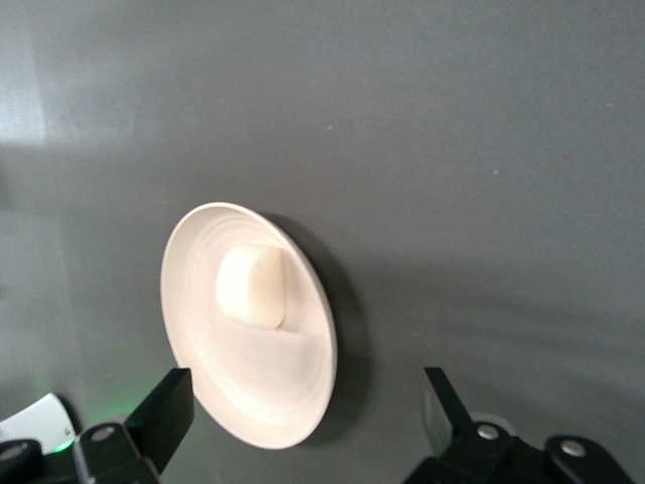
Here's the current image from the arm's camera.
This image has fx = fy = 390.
- What's the depth of the spot at pixel x=395, y=408 in this frame?
- 10.3 inches
- Can you tell how far the cream dish seen at x=271, y=392 is from the camera?
- 12.6 inches
- what depth is the spot at pixel x=298, y=435 at
- 11.0 inches
- What depth would a depth sensor at the camera report for the spot at pixel x=561, y=323?
- 7.7 inches
- how about the spot at pixel x=99, y=313, is it farther than 10 inches from the camera
- yep
- By what amount is the spot at pixel x=63, y=212 deeper than the spot at pixel x=431, y=370?
- 14.9 inches
- Compute the depth of the spot at pixel x=25, y=201 in camera coordinates.
- 23.4 inches
- need distance the spot at pixel x=298, y=435 to the spot at pixel x=99, y=313
- 14.2 inches
